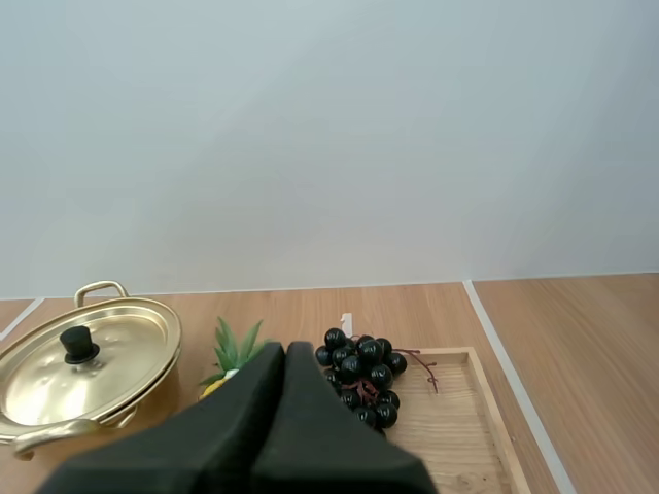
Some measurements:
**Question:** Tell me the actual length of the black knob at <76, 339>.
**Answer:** Around 3.2 centimetres, longest side.

